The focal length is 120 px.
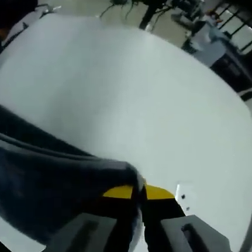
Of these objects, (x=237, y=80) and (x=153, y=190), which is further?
(x=237, y=80)

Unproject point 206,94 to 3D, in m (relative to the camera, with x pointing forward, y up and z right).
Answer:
(0.321, 0.102, 0.251)

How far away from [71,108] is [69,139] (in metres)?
0.053

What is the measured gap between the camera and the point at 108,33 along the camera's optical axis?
287 mm

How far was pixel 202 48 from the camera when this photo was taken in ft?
4.835

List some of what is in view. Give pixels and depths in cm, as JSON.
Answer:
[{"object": "table", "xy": [134, 100], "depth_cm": 23.3}, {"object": "small white tag", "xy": [183, 197], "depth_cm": 19.6}, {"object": "towel", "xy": [40, 188], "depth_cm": 13.7}]

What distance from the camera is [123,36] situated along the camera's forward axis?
0.978 feet

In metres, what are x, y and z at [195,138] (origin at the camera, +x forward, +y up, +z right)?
(0.249, -0.028, 0.157)

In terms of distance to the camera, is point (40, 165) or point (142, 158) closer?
point (40, 165)

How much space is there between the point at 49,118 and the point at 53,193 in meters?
0.120

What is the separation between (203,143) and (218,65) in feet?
6.167

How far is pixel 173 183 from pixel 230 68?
2.085m

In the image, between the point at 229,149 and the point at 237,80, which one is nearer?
the point at 229,149

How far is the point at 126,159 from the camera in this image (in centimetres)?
19.3

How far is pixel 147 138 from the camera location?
0.706 ft

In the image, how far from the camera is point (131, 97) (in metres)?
0.233

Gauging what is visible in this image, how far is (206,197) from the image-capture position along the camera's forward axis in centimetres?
20.9

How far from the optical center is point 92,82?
22.2 centimetres
